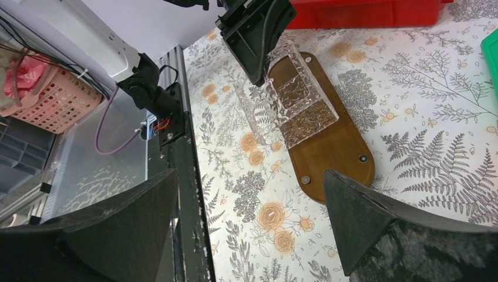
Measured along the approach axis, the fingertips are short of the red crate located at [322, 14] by 416 millimetres.
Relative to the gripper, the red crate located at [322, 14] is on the right.
